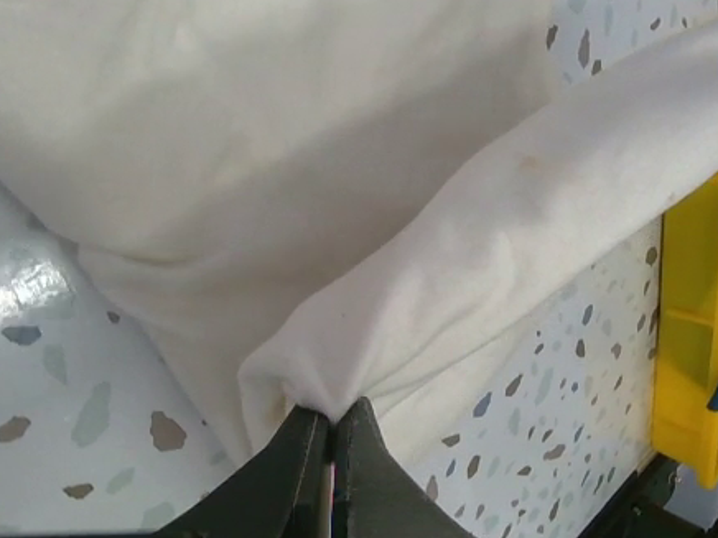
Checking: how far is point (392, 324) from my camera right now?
Its depth is about 14.2 cm.
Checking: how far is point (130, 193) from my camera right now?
Its depth is about 19.5 cm.
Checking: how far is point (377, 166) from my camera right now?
Its depth is about 26.3 cm.
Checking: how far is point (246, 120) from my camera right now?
Its depth is about 22.0 cm.
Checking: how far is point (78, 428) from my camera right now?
Its depth is about 21.8 cm.
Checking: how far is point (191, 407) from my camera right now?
Its depth is about 24.7 cm.
